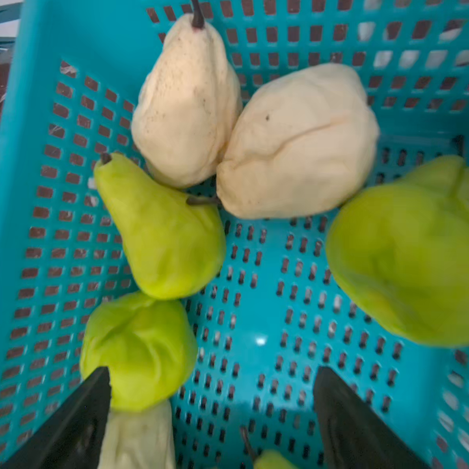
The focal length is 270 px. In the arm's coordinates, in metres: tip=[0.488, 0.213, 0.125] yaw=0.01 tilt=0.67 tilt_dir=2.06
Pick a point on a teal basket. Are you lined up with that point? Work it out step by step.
Teal basket: at (265, 308)
Where the gripper would land, going straight down: (259, 324)
Gap right in the picture: about 0.004 m
Gap up in the picture: about 0.011 m
Picture right, in the arm's axes = (cos(yaw), sin(yaw)) = (cos(0.01), sin(0.01)) = (1.000, 0.010)
Picture up, in the arm's axes = (-sin(yaw), cos(yaw)) = (-0.010, 1.000)
Move = gap right * picture right + gap up * picture up = 0.004 * (1.000, 0.010) + 0.011 * (-0.010, 1.000) = (0.004, 0.011) m
Target = tip + move = (0.488, 0.213) + (0.004, 0.011) = (0.492, 0.224) m
Length of the move = sqrt(0.004^2 + 0.011^2) = 0.012 m
Lined up (within 0.02 m)? 0.012 < 0.02, so yes
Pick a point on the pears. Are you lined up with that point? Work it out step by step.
Pears: at (161, 238)
Where the gripper would land, going straight down: (259, 324)
Gap right in the picture: about -0.041 m
Gap up in the picture: about 0.051 m
Picture right, in the arm's axes = (cos(yaw), sin(yaw)) = (cos(0.01), sin(0.01)) = (1.000, 0.010)
Picture up, in the arm's axes = (-sin(yaw), cos(yaw)) = (-0.010, 1.000)
Move = gap right * picture right + gap up * picture up = -0.041 * (1.000, 0.010) + 0.051 * (-0.010, 1.000) = (-0.042, 0.051) m
Target = tip + move = (0.488, 0.213) + (-0.042, 0.051) = (0.446, 0.264) m
Length of the move = sqrt((-0.042)^2 + 0.051^2) = 0.066 m
Lined up (within 0.02 m)? 0.066 >= 0.02, so no
